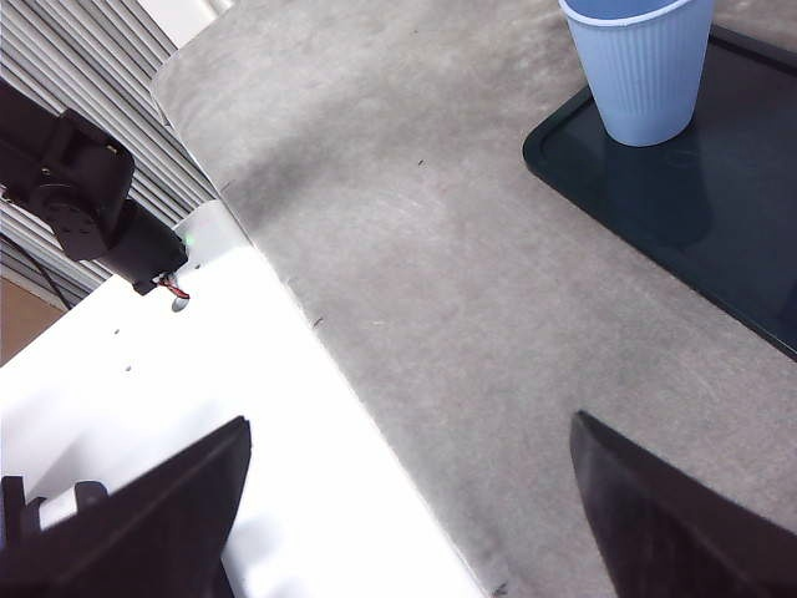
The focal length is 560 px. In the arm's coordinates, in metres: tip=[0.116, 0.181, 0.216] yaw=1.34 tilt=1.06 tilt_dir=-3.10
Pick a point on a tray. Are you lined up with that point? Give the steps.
Tray: pixel (704, 202)
Going straight down, the gripper lands at: (584, 581)
Error right in the picture ≈ 0.106 m
Error up in the picture ≈ 0.195 m
Picture right, in the arm's axes = (cos(yaw), sin(yaw)) = (cos(1.34), sin(1.34)) = (0.229, 0.973)
Picture up, in the arm's axes = (-sin(yaw), cos(yaw)) = (-0.973, 0.229)
Move = error right · picture right + error up · picture up = 0.106 · (0.229, 0.973) + 0.195 · (-0.973, 0.229) = (-0.165, 0.148) m
Goal = tip + move = (0.116, 0.181) + (-0.165, 0.148) = (-0.049, 0.329) m
Distance to move = √((-0.165)² + 0.148²) = 0.222 m
Lined up (within 0.02 m)? 0.222 ≥ 0.02, so no
